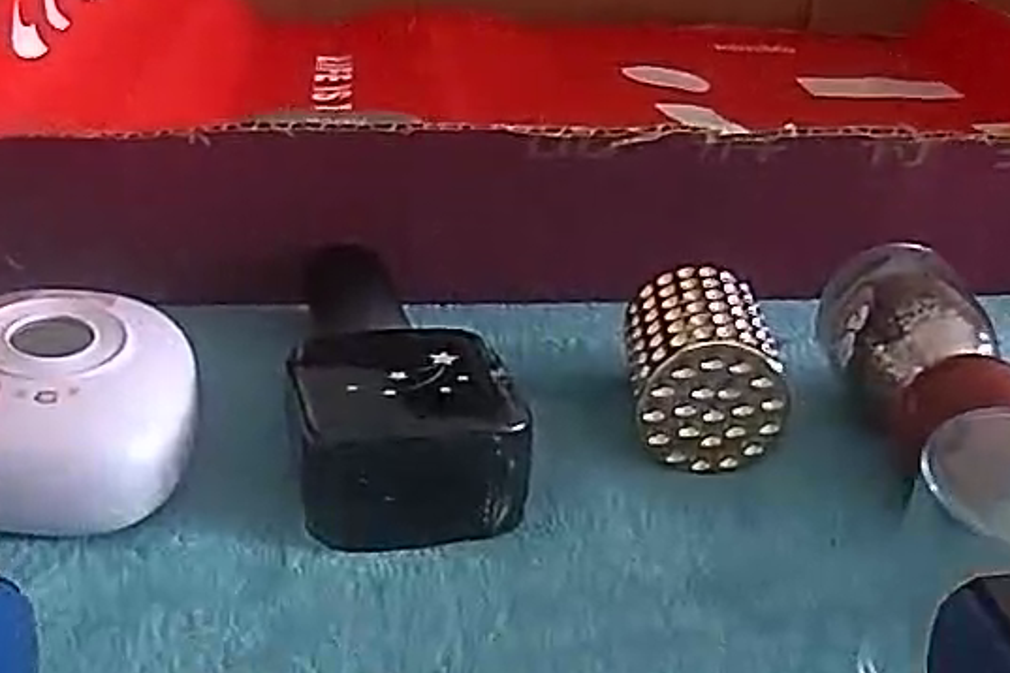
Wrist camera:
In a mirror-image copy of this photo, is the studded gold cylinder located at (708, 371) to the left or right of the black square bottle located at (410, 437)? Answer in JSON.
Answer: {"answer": "left"}
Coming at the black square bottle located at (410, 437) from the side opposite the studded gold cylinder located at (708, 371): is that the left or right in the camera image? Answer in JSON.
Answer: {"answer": "left"}
